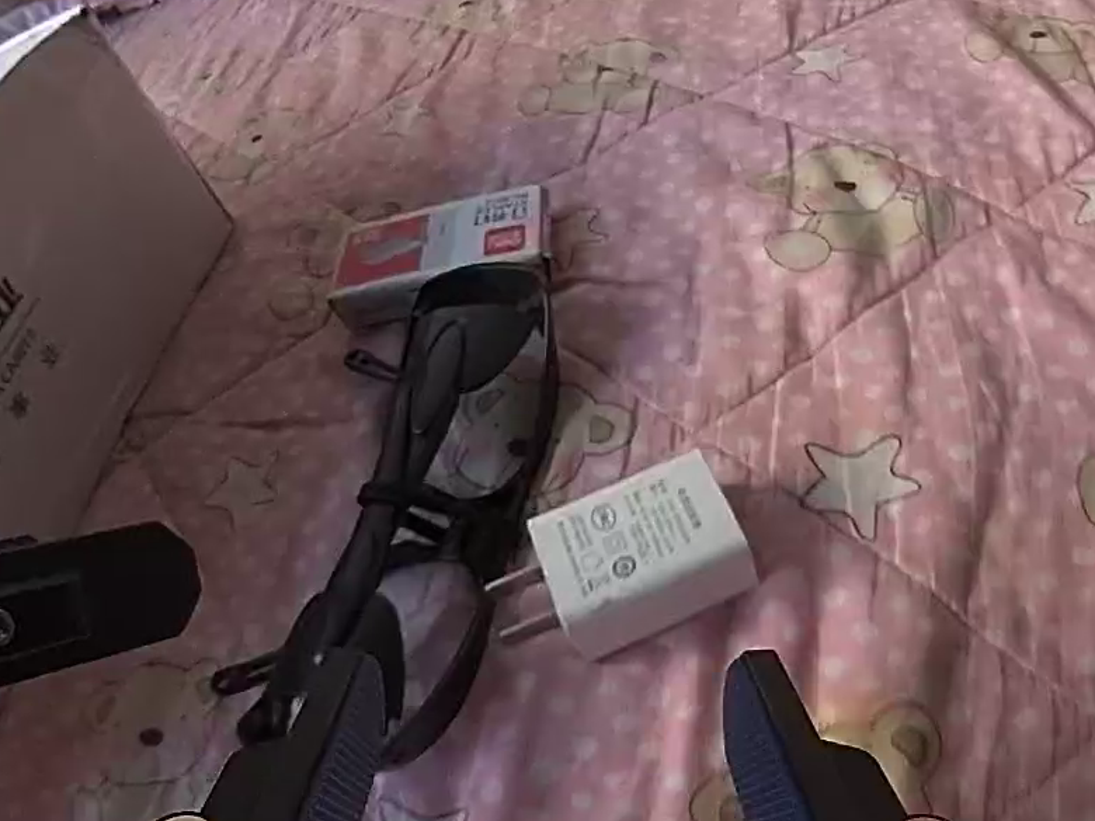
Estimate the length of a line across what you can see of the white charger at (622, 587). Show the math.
Physical size: about 3.3 cm
Edges: (583, 498), (645, 637)
Apparent size = sqrt((645 - 583)^2 + (637 - 498)^2) = 152 px
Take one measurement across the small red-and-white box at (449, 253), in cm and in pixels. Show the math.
Physical size: about 6.9 cm
Edges: (332, 285), (543, 228)
Apparent size = sqrt((543 - 332)^2 + (285 - 228)^2) = 219 px
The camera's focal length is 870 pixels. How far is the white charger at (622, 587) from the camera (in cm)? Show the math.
Distance from the camera = focal length * physical size / apparent size = 870 * 3.3 / 152 = 18.9 cm
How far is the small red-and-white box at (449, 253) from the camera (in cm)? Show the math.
Distance from the camera = focal length * physical size / apparent size = 870 * 6.9 / 219 = 27.4 cm
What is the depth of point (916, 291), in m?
0.217
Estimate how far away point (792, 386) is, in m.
0.213
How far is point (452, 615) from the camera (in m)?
0.205
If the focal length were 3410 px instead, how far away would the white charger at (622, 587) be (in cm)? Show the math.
Distance from the camera = focal length * physical size / apparent size = 3410 * 3.3 / 152 = 74.0 cm
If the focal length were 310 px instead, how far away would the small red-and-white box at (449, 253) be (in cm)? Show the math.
Distance from the camera = focal length * physical size / apparent size = 310 * 6.9 / 219 = 9.8 cm
